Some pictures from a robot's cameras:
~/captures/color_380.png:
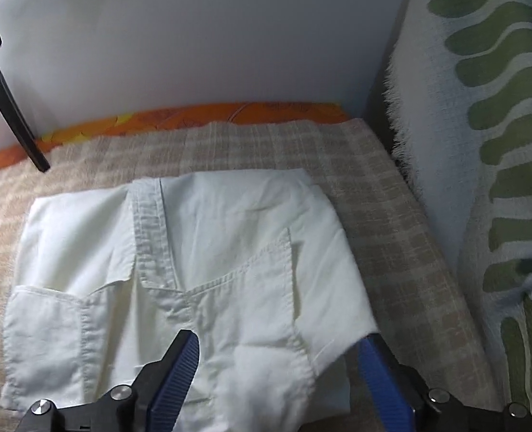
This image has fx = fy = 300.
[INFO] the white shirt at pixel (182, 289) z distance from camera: 0.16 m
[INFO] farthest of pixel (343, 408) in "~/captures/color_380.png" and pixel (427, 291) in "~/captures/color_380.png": pixel (427, 291) in "~/captures/color_380.png"
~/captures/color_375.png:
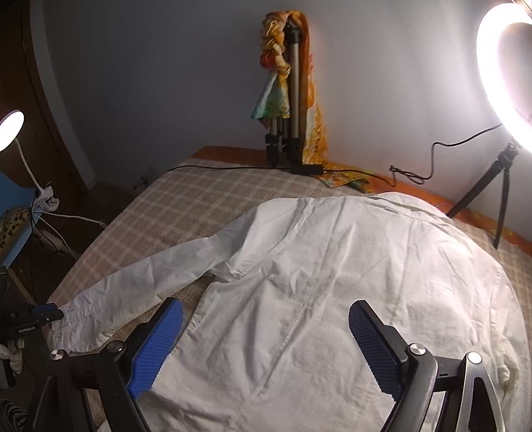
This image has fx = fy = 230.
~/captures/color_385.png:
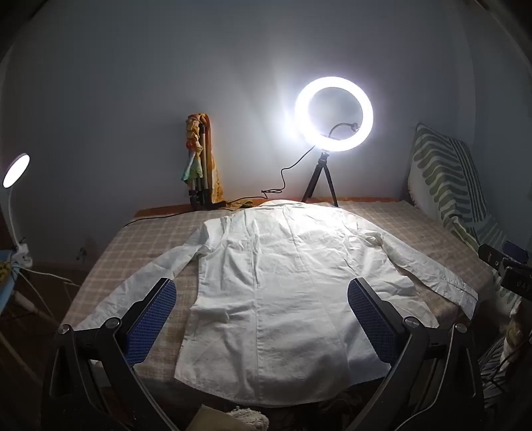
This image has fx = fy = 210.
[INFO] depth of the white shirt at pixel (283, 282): 0.41 m
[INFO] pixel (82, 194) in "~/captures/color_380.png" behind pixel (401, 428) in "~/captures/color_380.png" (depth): 0.17 m
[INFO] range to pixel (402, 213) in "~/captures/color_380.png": 0.28 m
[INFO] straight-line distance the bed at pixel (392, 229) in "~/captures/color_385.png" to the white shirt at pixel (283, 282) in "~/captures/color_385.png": 0.47 m
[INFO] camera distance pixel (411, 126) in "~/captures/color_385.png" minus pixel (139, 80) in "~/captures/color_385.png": 0.22 m
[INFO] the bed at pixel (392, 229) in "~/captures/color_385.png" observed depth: 0.61 m
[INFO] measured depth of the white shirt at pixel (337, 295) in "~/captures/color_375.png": 0.27 m
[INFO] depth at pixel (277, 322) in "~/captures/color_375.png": 0.25 m
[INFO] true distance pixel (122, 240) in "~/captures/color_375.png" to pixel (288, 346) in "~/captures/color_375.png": 0.37 m
